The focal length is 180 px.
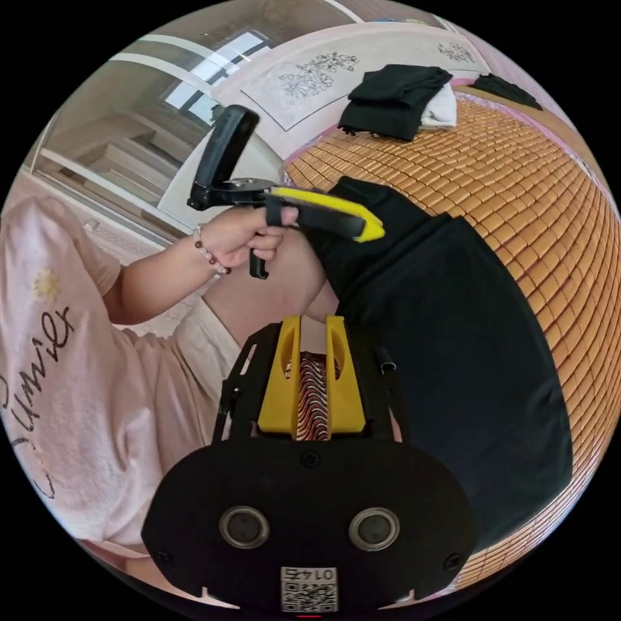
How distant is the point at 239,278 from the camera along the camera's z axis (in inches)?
11.67
